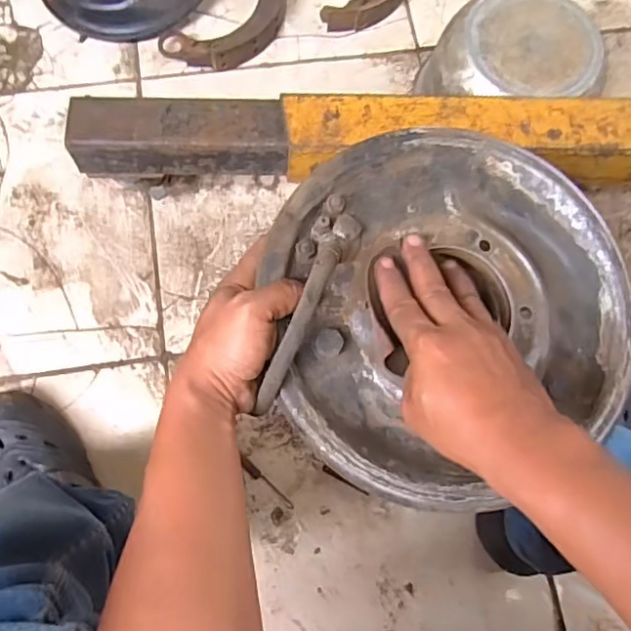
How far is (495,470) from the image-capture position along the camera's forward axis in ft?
1.048

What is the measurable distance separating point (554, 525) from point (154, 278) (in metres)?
0.561

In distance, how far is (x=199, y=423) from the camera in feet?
1.131

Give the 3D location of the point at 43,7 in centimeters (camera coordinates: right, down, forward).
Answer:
(-39.0, -44.1, 81.4)

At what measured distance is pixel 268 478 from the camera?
67.2 cm

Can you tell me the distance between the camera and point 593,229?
44.2 cm

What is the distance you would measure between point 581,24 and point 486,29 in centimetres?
11.9

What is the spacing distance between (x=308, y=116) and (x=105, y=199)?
30.6 cm

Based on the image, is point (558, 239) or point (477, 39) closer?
point (558, 239)

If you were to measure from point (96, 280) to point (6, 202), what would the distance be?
165 millimetres

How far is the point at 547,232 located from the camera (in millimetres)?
454

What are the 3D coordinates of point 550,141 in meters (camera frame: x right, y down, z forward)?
(0.247, -0.184, 0.629)

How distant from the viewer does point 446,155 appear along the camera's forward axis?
44.0 cm

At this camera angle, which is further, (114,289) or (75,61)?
(75,61)

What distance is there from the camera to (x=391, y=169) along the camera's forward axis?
0.434 m

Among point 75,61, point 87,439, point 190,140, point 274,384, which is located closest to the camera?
point 274,384

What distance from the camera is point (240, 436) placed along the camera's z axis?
684 mm

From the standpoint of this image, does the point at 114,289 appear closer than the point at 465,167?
No

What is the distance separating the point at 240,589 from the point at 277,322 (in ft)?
0.522

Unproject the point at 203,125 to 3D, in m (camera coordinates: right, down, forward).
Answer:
(-0.118, -0.200, 0.608)

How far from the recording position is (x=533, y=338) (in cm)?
43.0

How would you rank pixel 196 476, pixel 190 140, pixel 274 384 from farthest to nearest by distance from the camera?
1. pixel 190 140
2. pixel 274 384
3. pixel 196 476

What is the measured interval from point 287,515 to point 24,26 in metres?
0.757
